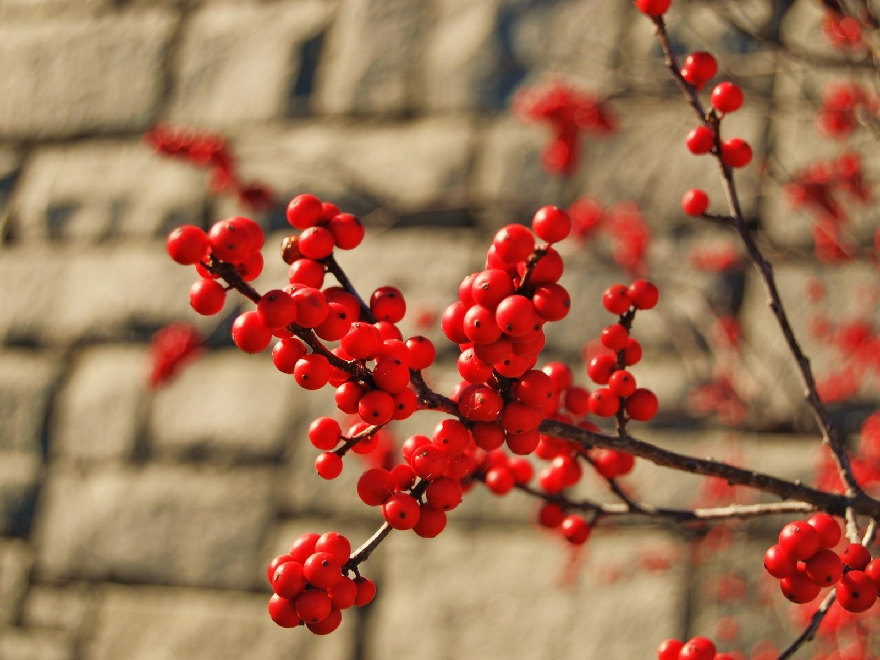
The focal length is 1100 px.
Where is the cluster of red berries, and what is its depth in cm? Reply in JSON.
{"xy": [622, 356], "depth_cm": 27.5}
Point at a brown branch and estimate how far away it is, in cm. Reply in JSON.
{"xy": [765, 274], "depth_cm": 27.7}
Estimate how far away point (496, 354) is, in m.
0.237
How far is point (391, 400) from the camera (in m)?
0.240
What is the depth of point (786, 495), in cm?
26.4
